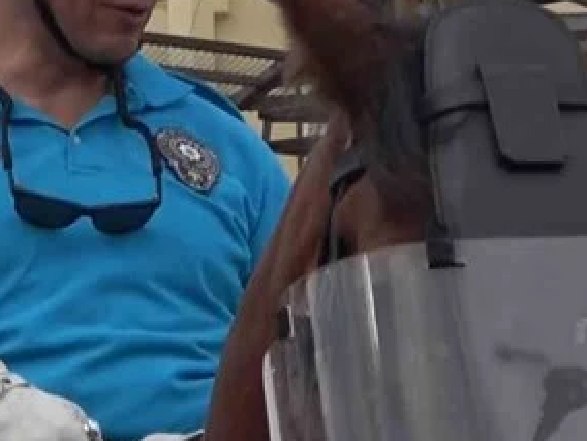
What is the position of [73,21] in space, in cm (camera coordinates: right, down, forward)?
(-33, -29, 403)

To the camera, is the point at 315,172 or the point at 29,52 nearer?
the point at 315,172

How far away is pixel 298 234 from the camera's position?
116 inches

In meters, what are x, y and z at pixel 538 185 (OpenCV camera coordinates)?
(0.23, -0.03, 2.65)

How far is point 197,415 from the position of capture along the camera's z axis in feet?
13.3

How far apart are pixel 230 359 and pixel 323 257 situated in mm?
314

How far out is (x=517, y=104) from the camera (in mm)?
2666

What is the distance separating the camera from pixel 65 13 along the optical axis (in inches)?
158

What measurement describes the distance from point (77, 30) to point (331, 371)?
1.37 metres

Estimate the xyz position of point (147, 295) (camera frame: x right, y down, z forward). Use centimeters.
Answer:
(-21, 11, 400)

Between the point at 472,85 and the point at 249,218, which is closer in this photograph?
the point at 472,85

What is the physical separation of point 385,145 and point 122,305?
1.29 meters

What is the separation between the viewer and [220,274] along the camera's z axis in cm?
410

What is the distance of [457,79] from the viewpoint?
8.92 ft

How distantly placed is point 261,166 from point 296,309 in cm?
148

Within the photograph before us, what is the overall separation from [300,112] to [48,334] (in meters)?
1.02

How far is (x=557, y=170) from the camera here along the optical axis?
265 cm

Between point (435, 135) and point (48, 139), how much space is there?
1435 mm

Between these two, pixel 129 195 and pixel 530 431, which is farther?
pixel 129 195

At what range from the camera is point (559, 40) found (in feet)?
9.12

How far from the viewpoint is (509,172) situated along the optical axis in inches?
104
